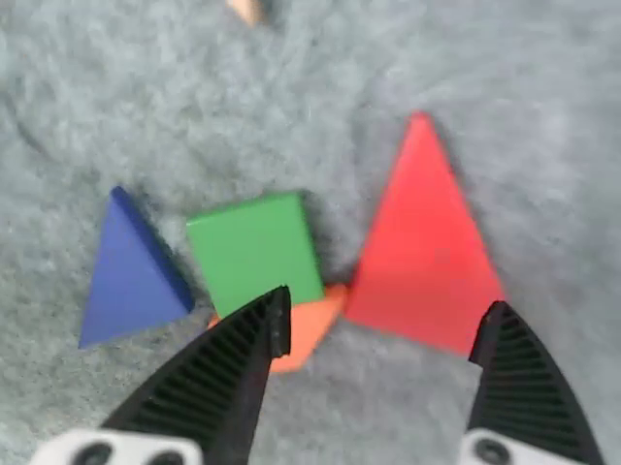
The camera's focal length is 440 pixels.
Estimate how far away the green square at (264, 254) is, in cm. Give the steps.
Real size ~ 3.8 cm
Edge pixels: (201, 271), (313, 242)
Apparent size = sqrt((313 - 201)**2 + (271 - 242)**2) = 116 px
Distance = focal length * real size / apparent size = 440 * 3.8 / 116 = 14.4 cm
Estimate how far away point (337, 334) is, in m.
0.166
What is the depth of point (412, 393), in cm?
17.7
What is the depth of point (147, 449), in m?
0.074
